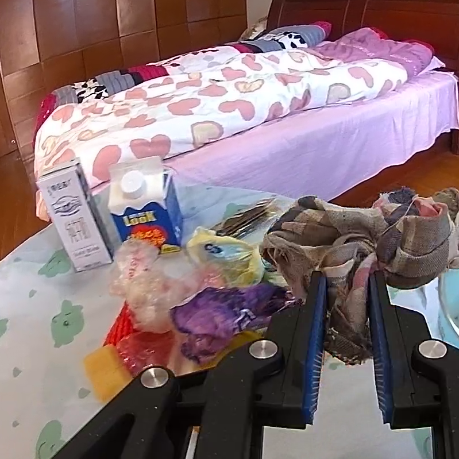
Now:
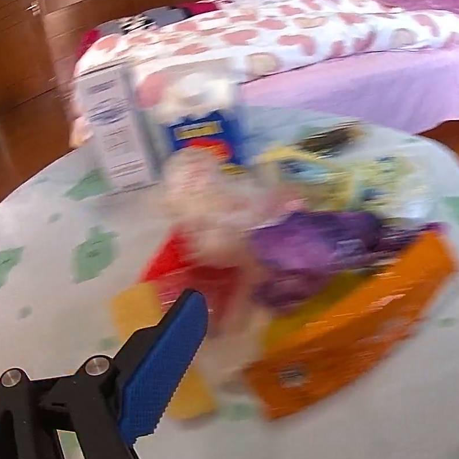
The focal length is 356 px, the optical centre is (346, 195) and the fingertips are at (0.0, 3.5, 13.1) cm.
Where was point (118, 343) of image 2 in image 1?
[91, 391]
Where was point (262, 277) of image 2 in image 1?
[183, 339]
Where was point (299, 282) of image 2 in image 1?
[207, 341]
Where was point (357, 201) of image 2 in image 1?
[260, 274]
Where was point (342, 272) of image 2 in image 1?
[245, 332]
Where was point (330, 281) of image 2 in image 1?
[234, 339]
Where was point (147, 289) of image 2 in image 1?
[110, 350]
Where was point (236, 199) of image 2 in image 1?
[165, 282]
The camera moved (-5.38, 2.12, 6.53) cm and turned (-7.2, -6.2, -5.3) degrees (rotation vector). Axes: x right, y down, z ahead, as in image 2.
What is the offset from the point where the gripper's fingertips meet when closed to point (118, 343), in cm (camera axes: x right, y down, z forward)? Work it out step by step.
In image 1: (91, 391)
Lens distortion: too large to triangulate
Depth by eye ≈ 18.6 cm
Right of the camera ≈ -15.3 cm
Down from the camera ≈ 9.9 cm
From the fingertips = (right, down, depth) - fingertips = (-15.3, 9.9, 18.6) - (0.0, 3.5, 13.1) = (-15.3, 6.4, 5.5) cm
Between the fingers? no
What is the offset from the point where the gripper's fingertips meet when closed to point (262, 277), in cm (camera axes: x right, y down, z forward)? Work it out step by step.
In image 1: (183, 339)
Lens distortion: too large to triangulate
Depth by eye ≈ 17.5 cm
Right of the camera ≈ -4.3 cm
Down from the camera ≈ 4.2 cm
From the fingertips = (right, down, depth) - fingertips = (-4.3, 4.2, 17.5) - (0.0, 3.5, 13.1) = (-4.3, 0.7, 4.4) cm
Between the fingers? no
